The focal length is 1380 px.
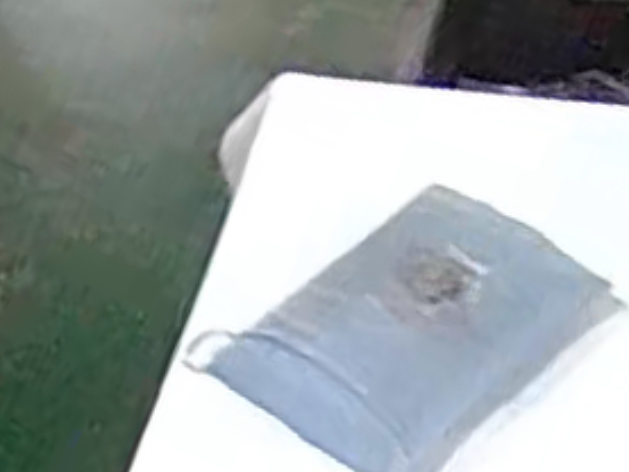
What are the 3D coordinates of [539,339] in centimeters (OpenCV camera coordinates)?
(10.6, 4.9, 64.6)

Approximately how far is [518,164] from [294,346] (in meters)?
0.296

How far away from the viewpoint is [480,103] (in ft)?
2.778

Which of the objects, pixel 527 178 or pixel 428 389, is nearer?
pixel 428 389

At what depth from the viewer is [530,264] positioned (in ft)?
2.183

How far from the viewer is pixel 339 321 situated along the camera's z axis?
0.633 m

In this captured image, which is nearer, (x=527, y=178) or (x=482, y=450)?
(x=482, y=450)

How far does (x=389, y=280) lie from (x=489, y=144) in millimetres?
274

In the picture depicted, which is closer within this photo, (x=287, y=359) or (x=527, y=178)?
(x=287, y=359)

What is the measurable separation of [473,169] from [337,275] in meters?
0.306

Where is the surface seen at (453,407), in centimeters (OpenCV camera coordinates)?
(6.3, 7.8, 61.9)

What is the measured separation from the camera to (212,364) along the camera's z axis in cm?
65.2

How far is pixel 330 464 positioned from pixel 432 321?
82 mm

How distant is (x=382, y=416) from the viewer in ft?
2.018

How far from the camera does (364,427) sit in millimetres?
616

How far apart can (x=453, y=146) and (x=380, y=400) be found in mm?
353

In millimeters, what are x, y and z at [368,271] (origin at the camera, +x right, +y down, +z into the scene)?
(26, 17, 647)

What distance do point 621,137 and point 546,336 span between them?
0.190 m

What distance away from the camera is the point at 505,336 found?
0.643m

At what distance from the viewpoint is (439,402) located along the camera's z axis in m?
0.620

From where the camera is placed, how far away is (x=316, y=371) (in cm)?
62.6
